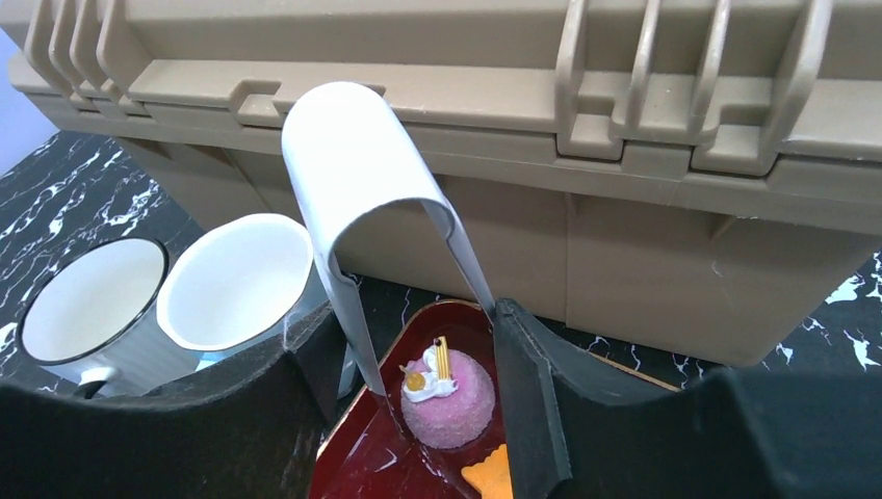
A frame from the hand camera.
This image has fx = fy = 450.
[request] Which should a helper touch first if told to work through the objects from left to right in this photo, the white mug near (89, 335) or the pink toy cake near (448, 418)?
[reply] The white mug.
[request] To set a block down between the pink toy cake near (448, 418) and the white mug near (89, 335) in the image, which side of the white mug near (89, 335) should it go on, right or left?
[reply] Right.
